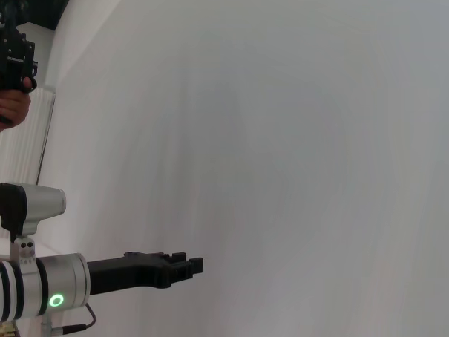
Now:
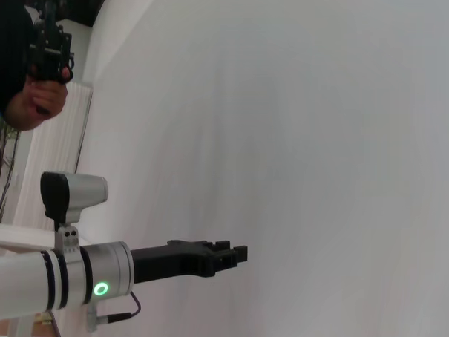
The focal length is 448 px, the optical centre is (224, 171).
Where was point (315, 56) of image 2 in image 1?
[275, 72]
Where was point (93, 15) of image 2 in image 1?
[56, 18]
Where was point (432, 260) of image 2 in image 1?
[377, 269]
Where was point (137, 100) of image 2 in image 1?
[102, 107]
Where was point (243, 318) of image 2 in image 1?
[202, 327]
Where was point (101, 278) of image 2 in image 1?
[56, 290]
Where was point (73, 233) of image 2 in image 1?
[30, 244]
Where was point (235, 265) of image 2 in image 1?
[190, 276]
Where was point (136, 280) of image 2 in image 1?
[92, 292]
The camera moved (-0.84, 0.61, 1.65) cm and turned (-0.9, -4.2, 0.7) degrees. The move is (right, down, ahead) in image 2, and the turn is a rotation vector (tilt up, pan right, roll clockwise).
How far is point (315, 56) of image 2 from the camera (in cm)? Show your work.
Same point in image 1: (275, 72)
Lens distortion: small
With the camera's turn undone = (275, 72) rotated by (0.9, 4.2, -0.7) degrees = (308, 63)
Parallax in x = 308 − 315 = -7 px, too small to triangulate
Estimated depth ≈ 66.7 cm
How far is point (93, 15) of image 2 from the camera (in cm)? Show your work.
Same point in image 1: (56, 18)
Lens distortion: small
With the camera's turn undone = (56, 18) rotated by (0.9, 4.2, -0.7) degrees = (90, 16)
Parallax in x = 90 − 93 = -3 px, too small to triangulate
Estimated depth ≈ 311.4 cm
